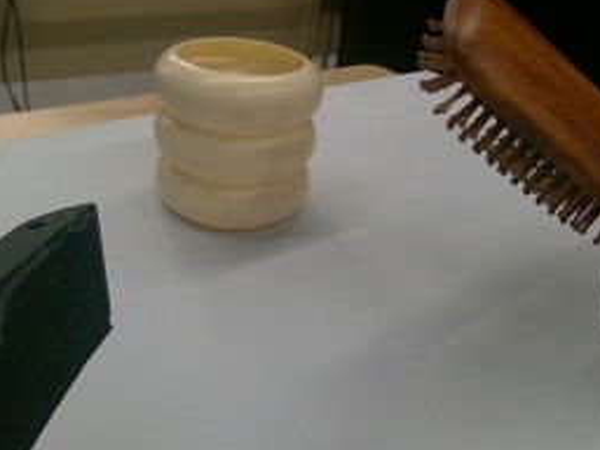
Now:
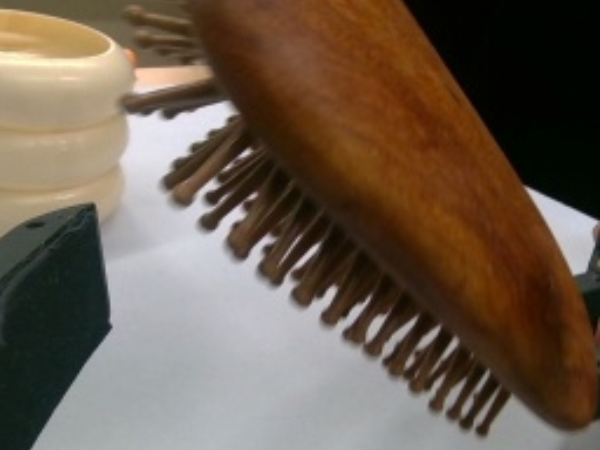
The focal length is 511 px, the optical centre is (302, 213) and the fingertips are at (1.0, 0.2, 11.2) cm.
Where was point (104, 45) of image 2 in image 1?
[296, 61]
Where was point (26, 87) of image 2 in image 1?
[246, 100]
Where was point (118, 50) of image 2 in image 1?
[310, 64]
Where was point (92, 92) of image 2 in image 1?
[296, 101]
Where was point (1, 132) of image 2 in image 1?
[225, 138]
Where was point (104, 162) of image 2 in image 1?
[299, 161]
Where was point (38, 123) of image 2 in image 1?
[255, 129]
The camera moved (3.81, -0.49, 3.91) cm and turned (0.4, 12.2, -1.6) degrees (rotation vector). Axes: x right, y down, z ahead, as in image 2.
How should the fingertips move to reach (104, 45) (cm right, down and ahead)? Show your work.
Match in image 1: (296, 61)
Lens distortion: small
Corrected for the turn = (296, 61) rotated by (-0.4, -12.2, 1.6) degrees = (190, 60)
Shift in x = 190 - 104 = 86 px
Pixels from centre = 190 - 302 = -112 px
Depth = (focal length * move right - pixels from centre * move ahead) / shift = (511 * 3.81 - (-112) * 3.91) / 86 = (1946.91 - (-437.92)) / 86 = 2384.83 / 86 = 27.7 cm
Right of the camera = (x - centre x) * depth / focal length = (104 - 302) * 27.7 / 511 = -10.7 cm
Down from the camera = (y - centre y) * depth / focal length = (45 - 213) * 27.7 / 511 = -9.1 cm
From the fingertips = (right, down, depth) - fingertips = (-10.7, -9.1, 27.7) - (1.0, 0.2, 11.2) = (-11.7, -9.3, 16.5) cm
Between the fingers? no
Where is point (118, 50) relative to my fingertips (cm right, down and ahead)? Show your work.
Match in image 1: (310, 64)
Lens distortion: small
Corrected for the turn = (310, 64) rotated by (-0.4, -12.2, 1.6) degrees = (204, 64)
Shift in x = 204 - 118 = 86 px
Pixels from centre = 204 - 302 = -98 px
Depth = (focal length * move right - pixels from centre * move ahead) / shift = (511 * 3.81 - (-98) * 3.91) / 86 = (1946.91 - (-383.18)) / 86 = 2330.09 / 86 = 27.1 cm
Right of the camera = (x - centre x) * depth / focal length = (118 - 302) * 27.1 / 511 = -9.8 cm
Down from the camera = (y - centre y) * depth / focal length = (50 - 213) * 27.1 / 511 = -8.6 cm
From the fingertips = (right, down, depth) - fingertips = (-9.8, -8.6, 27.1) - (1.0, 0.2, 11.2) = (-10.8, -8.8, 15.9) cm
Between the fingers? no
